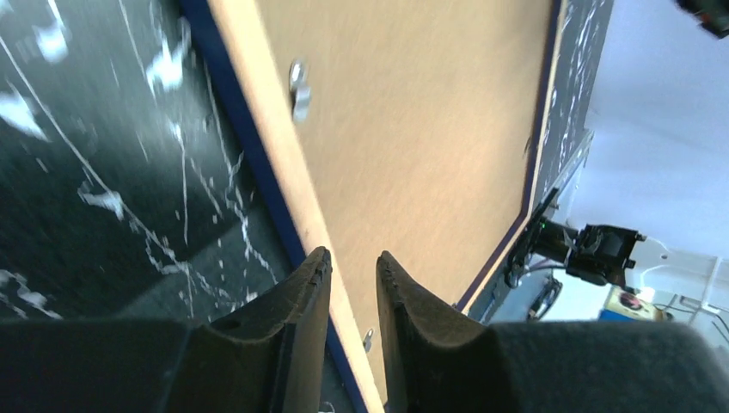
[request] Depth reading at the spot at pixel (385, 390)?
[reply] About 31.5 cm.
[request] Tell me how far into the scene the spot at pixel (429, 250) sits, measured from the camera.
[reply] About 30.3 cm.
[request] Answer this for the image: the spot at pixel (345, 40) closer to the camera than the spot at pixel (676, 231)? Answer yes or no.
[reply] Yes.
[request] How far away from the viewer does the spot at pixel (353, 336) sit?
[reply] About 23.4 cm.
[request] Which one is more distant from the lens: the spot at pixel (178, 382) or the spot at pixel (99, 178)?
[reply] The spot at pixel (99, 178).
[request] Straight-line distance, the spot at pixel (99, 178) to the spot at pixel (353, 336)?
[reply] About 16.9 cm.
